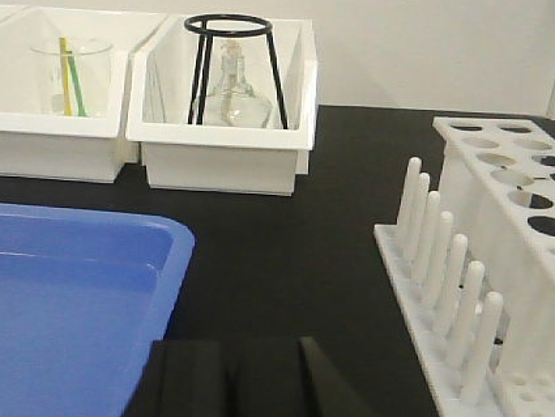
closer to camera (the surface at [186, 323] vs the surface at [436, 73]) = The surface at [186, 323]
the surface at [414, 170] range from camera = 0.465 m
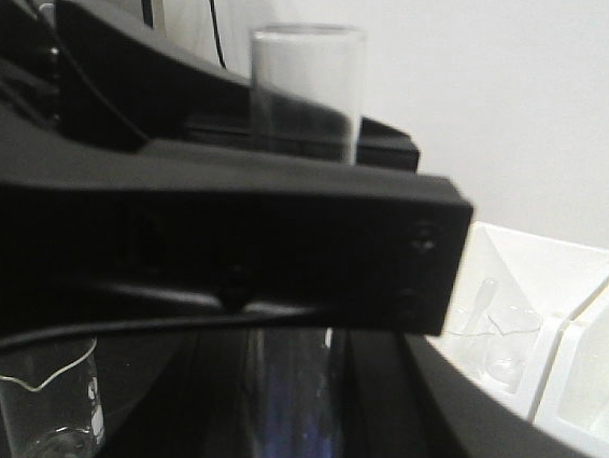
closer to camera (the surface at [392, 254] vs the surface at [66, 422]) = The surface at [392, 254]
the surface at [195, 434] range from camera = 0.078 m
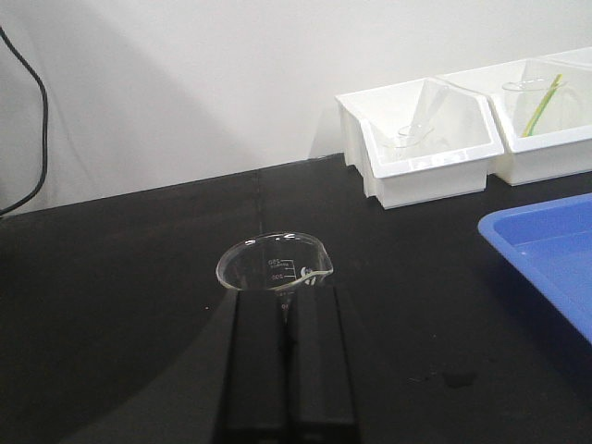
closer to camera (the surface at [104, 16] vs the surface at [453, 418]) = The surface at [453, 418]
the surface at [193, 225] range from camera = 0.640 m
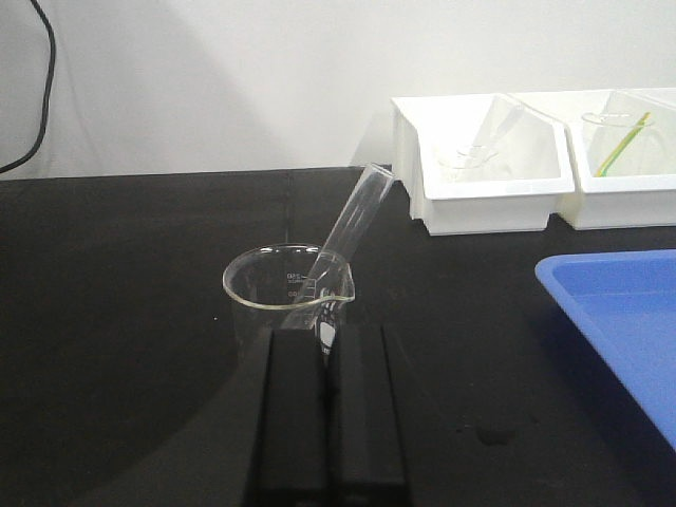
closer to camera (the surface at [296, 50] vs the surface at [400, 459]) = The surface at [400, 459]
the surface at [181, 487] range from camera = 0.064 m
